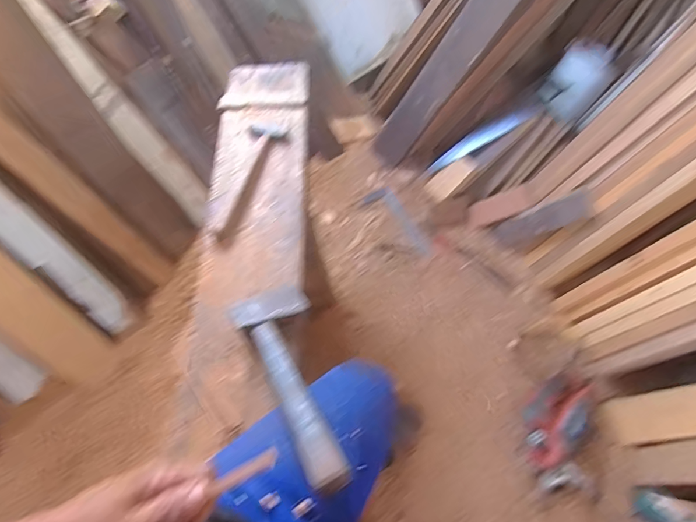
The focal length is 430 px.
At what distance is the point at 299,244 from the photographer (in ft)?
2.59

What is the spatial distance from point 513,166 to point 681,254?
56.2 cm

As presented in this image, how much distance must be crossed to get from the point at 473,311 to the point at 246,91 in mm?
921

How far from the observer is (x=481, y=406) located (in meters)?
1.21

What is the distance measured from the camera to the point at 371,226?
1.47 metres

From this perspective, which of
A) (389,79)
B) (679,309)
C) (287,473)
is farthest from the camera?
(389,79)

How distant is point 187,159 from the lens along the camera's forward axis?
1244mm

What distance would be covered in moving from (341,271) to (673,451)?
980 mm

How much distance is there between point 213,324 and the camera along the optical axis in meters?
0.71

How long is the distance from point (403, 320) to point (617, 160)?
0.73 m

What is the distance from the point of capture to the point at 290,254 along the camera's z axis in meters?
0.78

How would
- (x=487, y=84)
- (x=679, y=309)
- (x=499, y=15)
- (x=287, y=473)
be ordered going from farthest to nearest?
1. (x=487, y=84)
2. (x=499, y=15)
3. (x=679, y=309)
4. (x=287, y=473)

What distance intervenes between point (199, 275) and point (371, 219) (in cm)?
82.4

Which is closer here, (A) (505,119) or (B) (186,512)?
(B) (186,512)

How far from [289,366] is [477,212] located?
105.4 cm

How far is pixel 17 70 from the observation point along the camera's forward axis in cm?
84.5

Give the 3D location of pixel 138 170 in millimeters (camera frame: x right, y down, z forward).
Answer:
(-520, -223, 1065)

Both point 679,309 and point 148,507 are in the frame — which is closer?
point 148,507

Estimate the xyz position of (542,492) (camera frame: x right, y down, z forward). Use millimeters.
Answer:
(496, 590, 1093)

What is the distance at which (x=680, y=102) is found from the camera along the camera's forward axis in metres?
0.96

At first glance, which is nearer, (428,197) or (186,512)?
(186,512)

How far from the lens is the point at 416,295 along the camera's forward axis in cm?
138.6

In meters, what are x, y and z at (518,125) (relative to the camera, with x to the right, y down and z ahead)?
(0.551, -0.438, 1.389)
